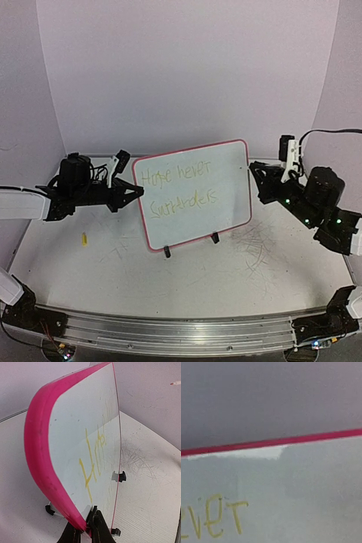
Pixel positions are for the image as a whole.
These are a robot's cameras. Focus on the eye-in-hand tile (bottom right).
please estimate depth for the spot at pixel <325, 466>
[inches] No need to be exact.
approx. 10 in
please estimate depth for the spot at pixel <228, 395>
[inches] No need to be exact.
approx. 28 in
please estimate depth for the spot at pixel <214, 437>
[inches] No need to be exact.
approx. 32 in
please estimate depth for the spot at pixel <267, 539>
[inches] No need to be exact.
approx. 11 in
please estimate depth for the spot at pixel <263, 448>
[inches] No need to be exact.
approx. 10 in
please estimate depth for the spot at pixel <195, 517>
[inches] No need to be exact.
approx. 11 in
